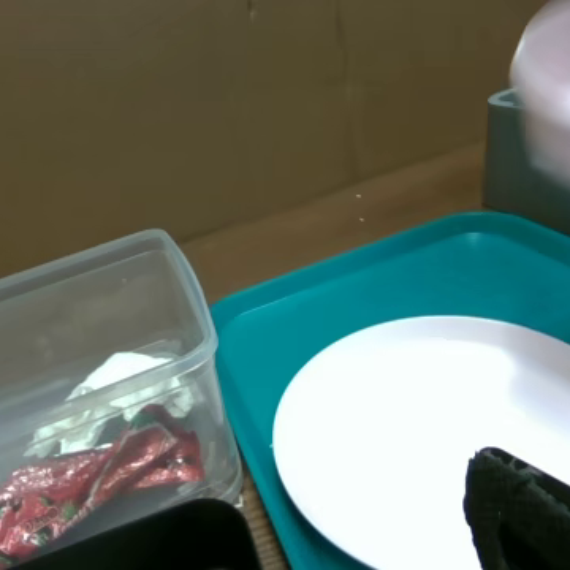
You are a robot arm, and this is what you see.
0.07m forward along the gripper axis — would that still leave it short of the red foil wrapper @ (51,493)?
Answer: Yes.
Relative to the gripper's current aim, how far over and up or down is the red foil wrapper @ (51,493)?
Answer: Aligning the claw with the red foil wrapper @ (51,493) in the gripper's own frame takes 0.097m to the left and 0.162m down.
